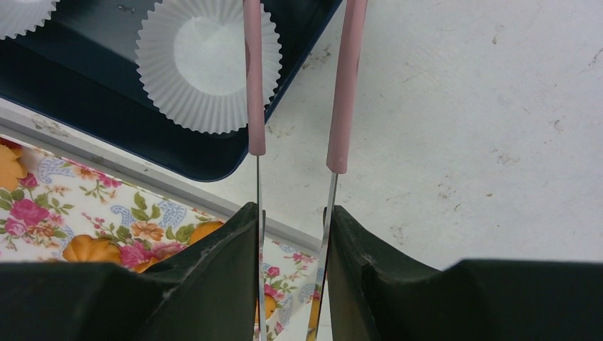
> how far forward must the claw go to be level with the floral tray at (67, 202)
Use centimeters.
4.8 centimeters
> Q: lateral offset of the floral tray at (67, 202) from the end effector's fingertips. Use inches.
Left: 6.8 inches
